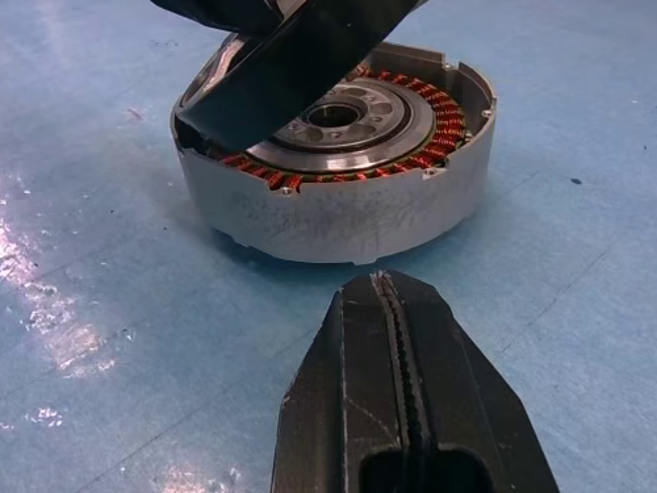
- What is the Euclidean distance between the spot at (x=547, y=159) and the spot at (x=355, y=356), in cm? Just the number.
= 15.1
- What distance separates the spot at (x=355, y=356) from the camera, in cm? Just the number.
= 7.1
- Is the distance from the camera to the spot at (x=417, y=363) greater than the distance to the spot at (x=451, y=193)? (Y/N)
= N.
- Has the spot at (x=47, y=301) got more than 34 cm of space between it and the camera? (Y/N)
= N.
- How far into the scene is the spot at (x=640, y=92), counting from the camera, in cm? Just the number.
= 23.0
